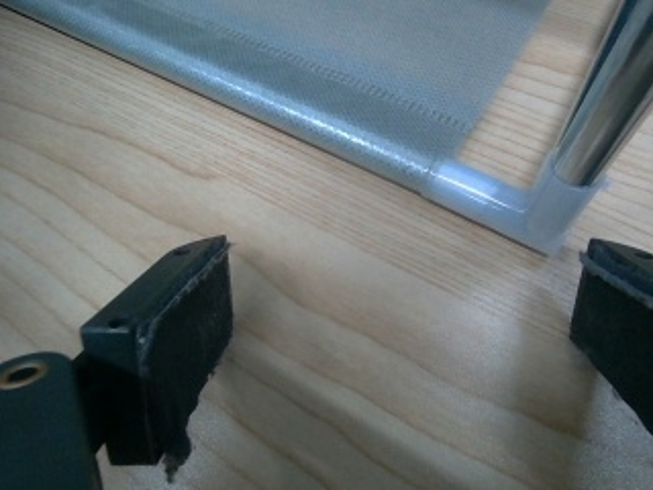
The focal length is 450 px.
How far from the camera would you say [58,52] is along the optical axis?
0.171m

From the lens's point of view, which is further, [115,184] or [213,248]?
[115,184]

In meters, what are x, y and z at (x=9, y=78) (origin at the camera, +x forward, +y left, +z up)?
(0.167, 0.114, 0.060)

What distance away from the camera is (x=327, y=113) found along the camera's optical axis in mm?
135

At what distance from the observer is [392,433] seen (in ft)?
0.333

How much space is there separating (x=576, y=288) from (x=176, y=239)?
111 millimetres

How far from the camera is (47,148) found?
0.496 ft

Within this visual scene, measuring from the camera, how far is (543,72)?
0.137 metres

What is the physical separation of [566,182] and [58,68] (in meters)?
0.174

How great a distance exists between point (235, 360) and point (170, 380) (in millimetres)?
46

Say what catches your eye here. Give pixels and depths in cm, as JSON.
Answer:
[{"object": "rack", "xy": [366, 92], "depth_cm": 13.7}]

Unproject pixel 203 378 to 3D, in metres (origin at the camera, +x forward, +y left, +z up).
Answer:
(0.081, 0.022, -0.024)

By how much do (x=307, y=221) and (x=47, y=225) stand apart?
0.078 meters

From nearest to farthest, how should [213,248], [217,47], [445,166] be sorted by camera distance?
[213,248], [445,166], [217,47]

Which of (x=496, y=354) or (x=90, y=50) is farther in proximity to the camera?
(x=90, y=50)

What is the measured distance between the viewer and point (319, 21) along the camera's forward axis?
0.154 meters

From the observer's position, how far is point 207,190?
0.450 ft

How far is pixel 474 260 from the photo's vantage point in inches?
4.57
